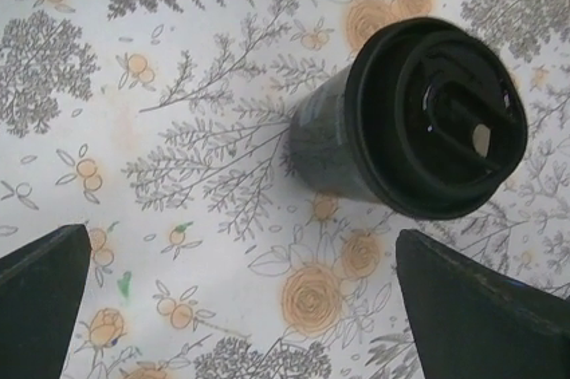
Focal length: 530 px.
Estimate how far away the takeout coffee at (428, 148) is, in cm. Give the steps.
Actual span ≈ 8.3 cm
Opposite edges: (349, 66), (482, 204)
Apparent span = √((482 − 349)² + (204 − 66)²) = 192 px
Depth = focal length × actual span / apparent span = 530 × 8.3 / 192 = 22.9 cm
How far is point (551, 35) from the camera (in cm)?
39.7
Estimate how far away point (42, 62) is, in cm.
26.2
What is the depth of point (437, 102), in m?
0.217
